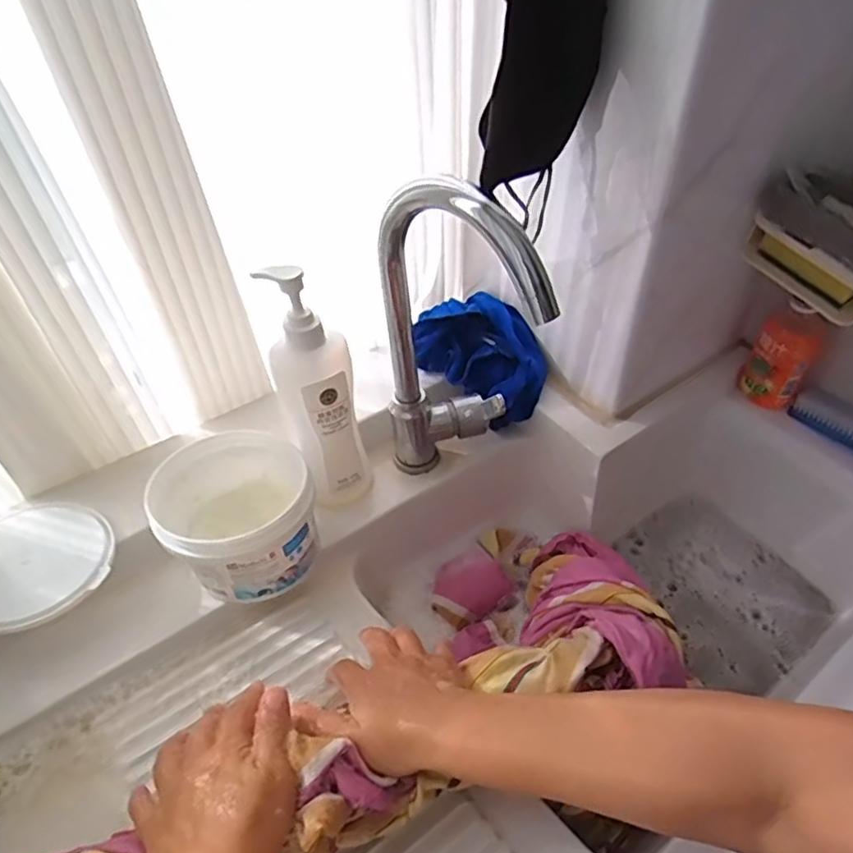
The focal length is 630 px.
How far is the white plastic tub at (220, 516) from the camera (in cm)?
56.0
